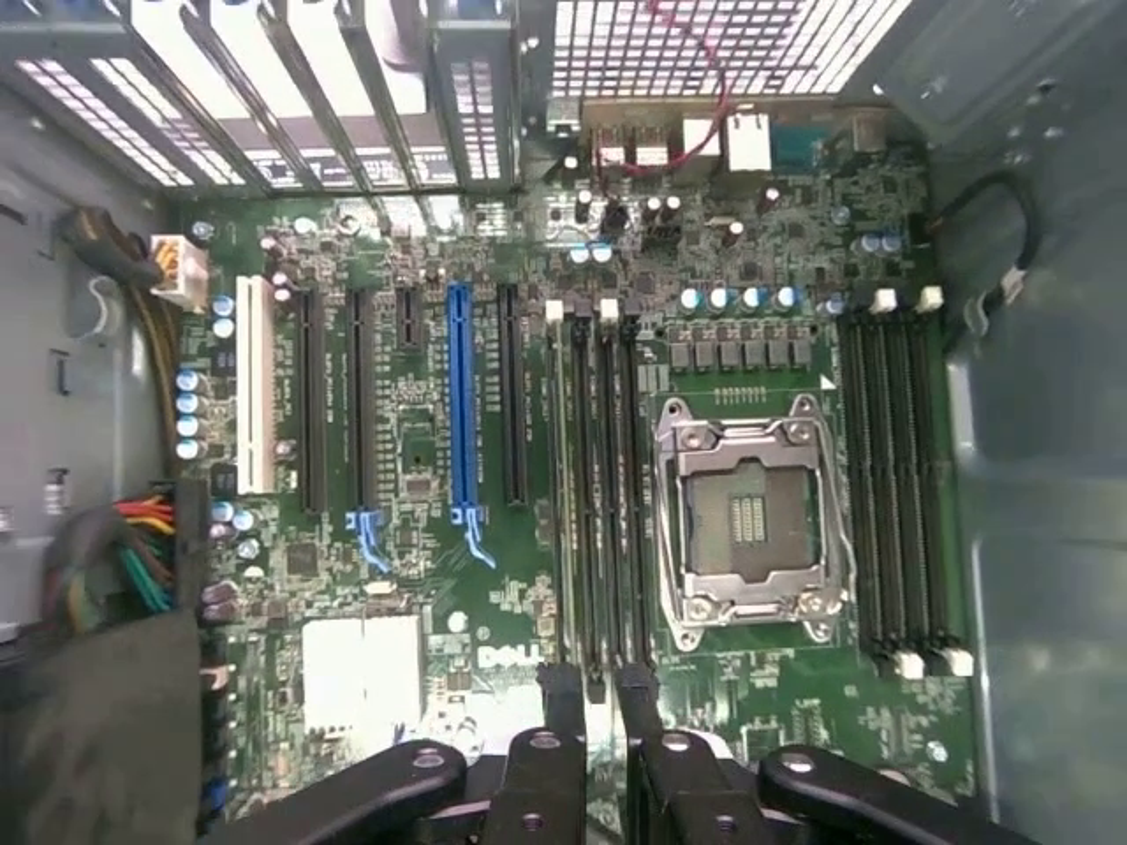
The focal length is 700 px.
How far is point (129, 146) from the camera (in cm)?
24.1
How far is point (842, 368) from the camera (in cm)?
29.3
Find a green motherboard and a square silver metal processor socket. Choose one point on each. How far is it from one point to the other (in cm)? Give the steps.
Green motherboard: pixel (464, 518), depth ≈ 27.2 cm
Square silver metal processor socket: pixel (752, 541), depth ≈ 28.3 cm
Difference in the image plane ≈ 11.7 cm
Depth difference = 28.3 - 27.2 = 1.1 cm
Distance = √(difference in the image plane² + depth difference²) = √(11.7² + 1.1²) = 11.8 cm
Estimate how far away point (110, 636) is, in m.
0.20
